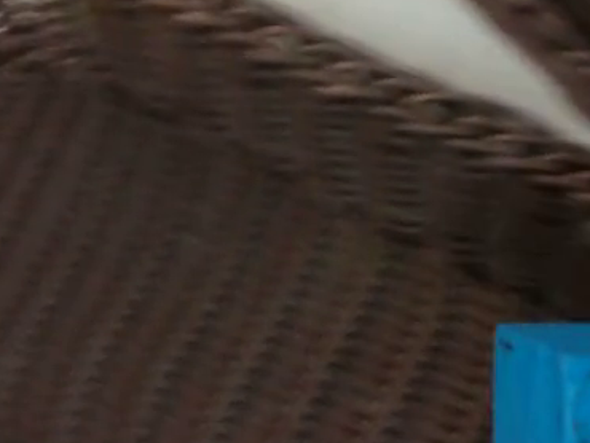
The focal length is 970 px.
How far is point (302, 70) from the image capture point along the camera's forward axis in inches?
10.83

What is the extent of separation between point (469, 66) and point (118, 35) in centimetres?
11.5

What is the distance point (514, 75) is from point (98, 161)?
141mm

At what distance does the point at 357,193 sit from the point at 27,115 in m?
0.115

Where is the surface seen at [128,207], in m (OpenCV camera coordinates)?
(-0.054, -0.004, 0.323)

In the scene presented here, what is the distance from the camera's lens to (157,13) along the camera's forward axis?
291mm

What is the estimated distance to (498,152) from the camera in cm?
25.9

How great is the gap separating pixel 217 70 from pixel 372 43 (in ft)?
0.221

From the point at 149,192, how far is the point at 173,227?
14 mm

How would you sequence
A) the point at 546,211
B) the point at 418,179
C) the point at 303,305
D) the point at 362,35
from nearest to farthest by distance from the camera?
the point at 546,211
the point at 418,179
the point at 303,305
the point at 362,35

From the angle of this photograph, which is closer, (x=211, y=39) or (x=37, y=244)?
(x=211, y=39)

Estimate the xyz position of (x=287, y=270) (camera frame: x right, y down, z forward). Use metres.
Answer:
(-0.002, 0.016, 0.313)

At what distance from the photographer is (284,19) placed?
27.8 cm

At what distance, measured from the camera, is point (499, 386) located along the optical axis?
0.397ft

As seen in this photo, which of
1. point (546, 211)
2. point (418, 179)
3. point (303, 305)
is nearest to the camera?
point (546, 211)

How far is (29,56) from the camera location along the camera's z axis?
33.6cm

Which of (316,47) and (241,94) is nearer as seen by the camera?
(316,47)

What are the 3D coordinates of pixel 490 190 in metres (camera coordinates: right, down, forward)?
(0.054, -0.009, 0.271)

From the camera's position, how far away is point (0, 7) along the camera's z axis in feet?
1.078

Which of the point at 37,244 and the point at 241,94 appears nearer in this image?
the point at 241,94

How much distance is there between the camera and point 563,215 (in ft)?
0.859

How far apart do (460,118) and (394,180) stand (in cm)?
3.6

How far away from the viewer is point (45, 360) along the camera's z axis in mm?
313
